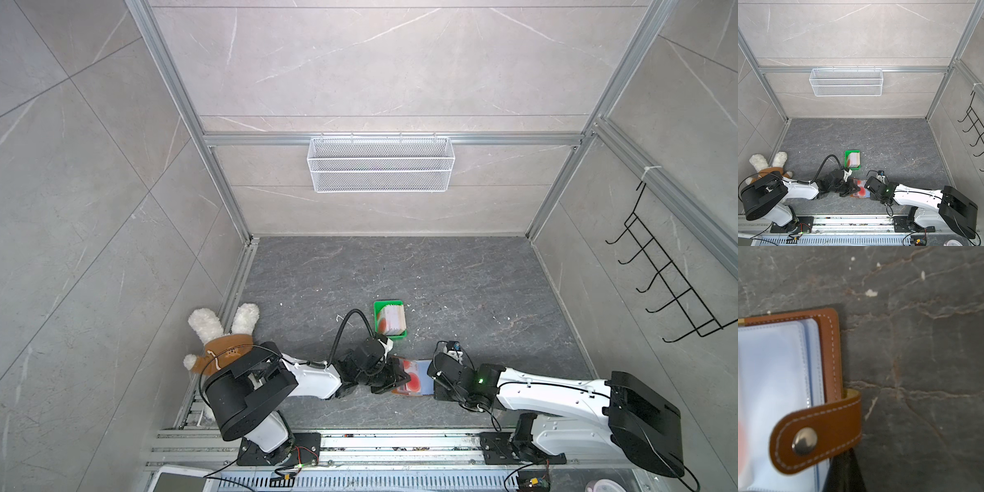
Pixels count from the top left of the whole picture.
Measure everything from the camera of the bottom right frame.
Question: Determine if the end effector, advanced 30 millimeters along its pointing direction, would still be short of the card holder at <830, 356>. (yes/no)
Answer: No.

